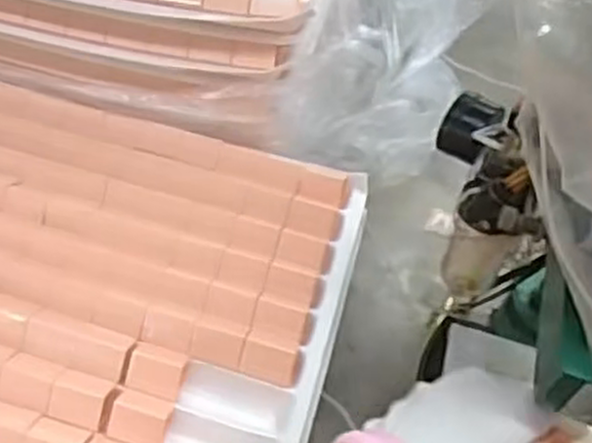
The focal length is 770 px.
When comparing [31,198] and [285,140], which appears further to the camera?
[285,140]

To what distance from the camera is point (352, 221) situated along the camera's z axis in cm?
53.9

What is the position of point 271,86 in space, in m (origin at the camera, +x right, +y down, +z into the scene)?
(-0.019, -0.097, 0.549)

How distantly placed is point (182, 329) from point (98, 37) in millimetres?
220

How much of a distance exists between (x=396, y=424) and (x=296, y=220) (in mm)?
179

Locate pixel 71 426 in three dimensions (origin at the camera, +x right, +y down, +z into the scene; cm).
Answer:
(-12.0, 11.0, 40.6)

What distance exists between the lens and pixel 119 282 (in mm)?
470

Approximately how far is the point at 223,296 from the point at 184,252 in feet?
0.14

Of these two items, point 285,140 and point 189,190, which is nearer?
point 189,190

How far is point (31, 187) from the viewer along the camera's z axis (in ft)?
1.67

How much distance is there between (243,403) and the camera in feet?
1.43

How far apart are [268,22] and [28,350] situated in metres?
0.25

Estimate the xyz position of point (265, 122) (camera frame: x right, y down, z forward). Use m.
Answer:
(-0.023, -0.072, 0.561)

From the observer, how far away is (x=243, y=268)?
48.3 centimetres

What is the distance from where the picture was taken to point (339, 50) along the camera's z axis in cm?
59.1

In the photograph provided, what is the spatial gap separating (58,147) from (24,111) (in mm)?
48

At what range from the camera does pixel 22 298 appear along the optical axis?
45.0cm

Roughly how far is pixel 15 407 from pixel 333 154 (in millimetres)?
331

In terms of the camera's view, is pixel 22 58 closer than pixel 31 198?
No

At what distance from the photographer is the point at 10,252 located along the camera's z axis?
470 millimetres

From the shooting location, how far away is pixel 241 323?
0.46 m
